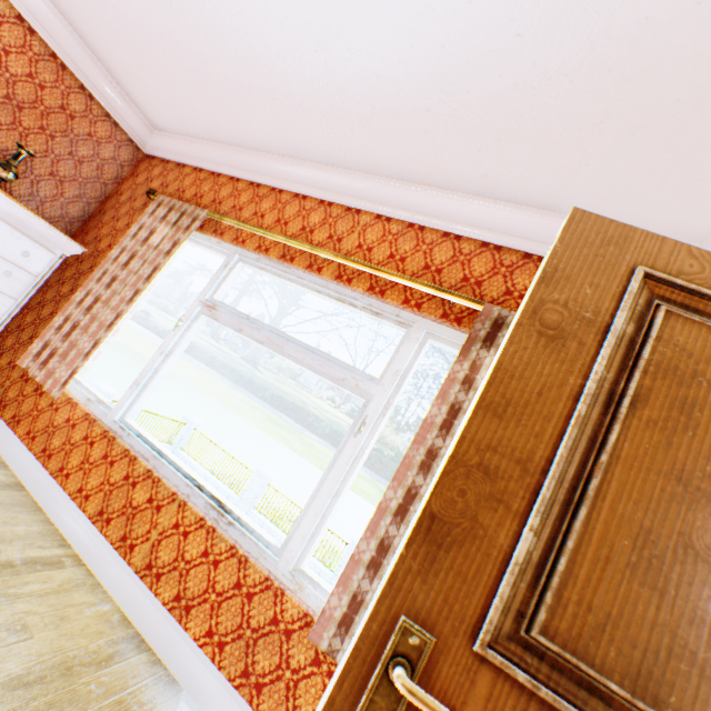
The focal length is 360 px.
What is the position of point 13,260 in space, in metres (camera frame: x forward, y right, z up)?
(2.83, -2.72, 0.76)

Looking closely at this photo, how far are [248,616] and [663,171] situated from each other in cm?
294

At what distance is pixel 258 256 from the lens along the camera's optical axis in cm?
291

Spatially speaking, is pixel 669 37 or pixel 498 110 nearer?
pixel 669 37

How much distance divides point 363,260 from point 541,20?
146 centimetres

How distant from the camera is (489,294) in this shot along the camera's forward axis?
7.07 ft

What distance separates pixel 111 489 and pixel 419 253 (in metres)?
2.58

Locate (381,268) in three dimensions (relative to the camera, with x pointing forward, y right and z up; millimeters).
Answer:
(2316, 170, 568)

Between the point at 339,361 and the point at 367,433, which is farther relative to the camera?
the point at 339,361

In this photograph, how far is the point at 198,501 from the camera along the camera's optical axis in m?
2.20

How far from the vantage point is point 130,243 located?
3.18 m

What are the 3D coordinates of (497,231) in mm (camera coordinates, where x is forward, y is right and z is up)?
(2262, 901, 788)

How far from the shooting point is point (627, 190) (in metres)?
1.80

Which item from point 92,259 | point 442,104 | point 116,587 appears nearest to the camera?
point 442,104

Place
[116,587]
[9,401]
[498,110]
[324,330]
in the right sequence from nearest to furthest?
[498,110] < [116,587] < [9,401] < [324,330]

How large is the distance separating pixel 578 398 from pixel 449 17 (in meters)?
1.75

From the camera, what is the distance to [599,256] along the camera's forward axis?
89 cm

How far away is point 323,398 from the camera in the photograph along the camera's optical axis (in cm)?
7375

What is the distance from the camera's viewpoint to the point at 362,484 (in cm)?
7069

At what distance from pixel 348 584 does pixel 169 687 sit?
3.34 ft

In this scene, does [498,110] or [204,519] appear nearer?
[498,110]

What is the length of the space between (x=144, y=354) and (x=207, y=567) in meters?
74.9

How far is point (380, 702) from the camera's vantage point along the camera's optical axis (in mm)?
652
